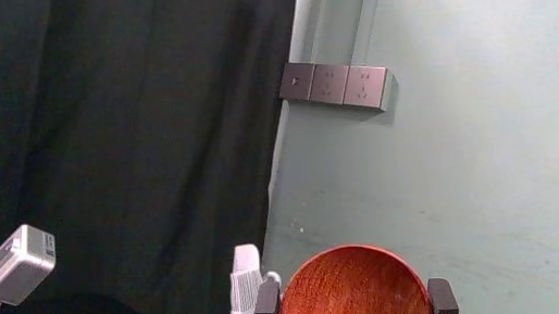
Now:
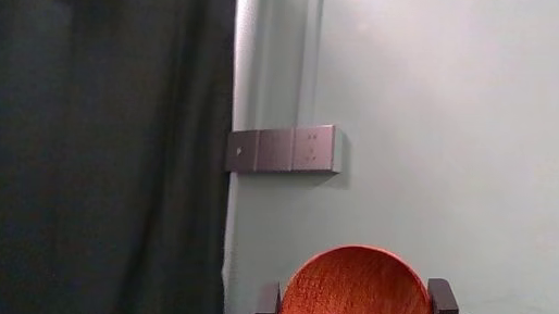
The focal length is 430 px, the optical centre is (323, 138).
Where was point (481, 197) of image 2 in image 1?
[513, 147]
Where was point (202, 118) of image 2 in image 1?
[263, 48]
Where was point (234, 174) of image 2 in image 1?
[286, 101]
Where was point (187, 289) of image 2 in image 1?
[238, 198]
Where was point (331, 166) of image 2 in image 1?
[379, 105]
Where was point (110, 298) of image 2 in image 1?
[175, 196]
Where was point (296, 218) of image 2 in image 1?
[340, 148]
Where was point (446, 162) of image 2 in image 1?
[486, 113]
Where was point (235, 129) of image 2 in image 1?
[291, 61]
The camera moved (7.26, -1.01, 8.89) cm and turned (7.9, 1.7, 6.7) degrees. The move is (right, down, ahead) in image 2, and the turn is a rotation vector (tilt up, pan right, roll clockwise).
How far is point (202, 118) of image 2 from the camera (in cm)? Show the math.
Same point in image 1: (263, 48)
Lens distortion: small
Corrected for the turn = (263, 48) rotated by (-7.9, -1.7, -6.7) degrees = (245, 116)
Parallax in x = 245 - 202 = 43 px
Pixels from centre = 245 - 323 = -78 px
Depth = (focal length * move right - pixels from centre * move ahead) / parallax = (430 * 7.26 - (-78) * 8.89) / 43 = (3121.8 - (-693.42)) / 43 = 3815.22 / 43 = 88.7 cm
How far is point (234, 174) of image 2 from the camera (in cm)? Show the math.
Same point in image 1: (286, 101)
Lens distortion: small
Corrected for the turn = (286, 101) rotated by (-7.9, -1.7, -6.7) degrees = (273, 166)
Parallax in x = 273 - 234 = 39 px
Pixels from centre = 273 - 323 = -50 px
Depth = (focal length * move right - pixels from centre * move ahead) / parallax = (430 * 7.26 - (-50) * 8.89) / 39 = (3121.8 - (-444.5)) / 39 = 3566.3 / 39 = 91.4 cm
